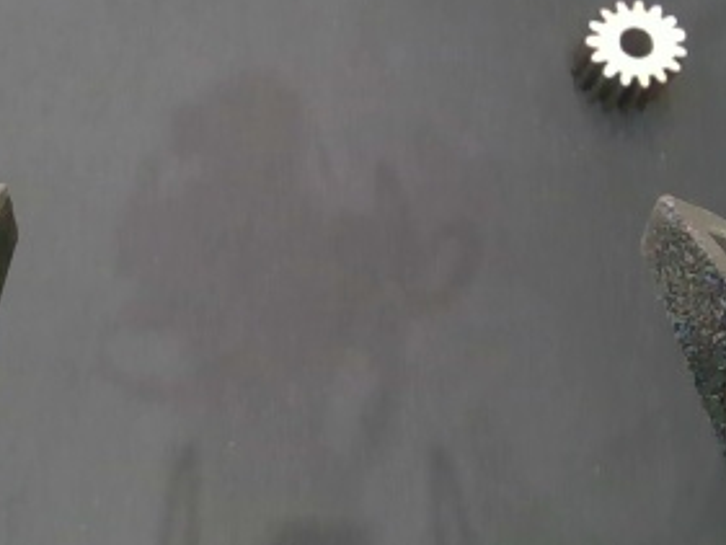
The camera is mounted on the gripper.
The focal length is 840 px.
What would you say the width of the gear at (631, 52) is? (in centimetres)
About 3.9 centimetres
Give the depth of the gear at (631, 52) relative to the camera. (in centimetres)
About 37.4 centimetres
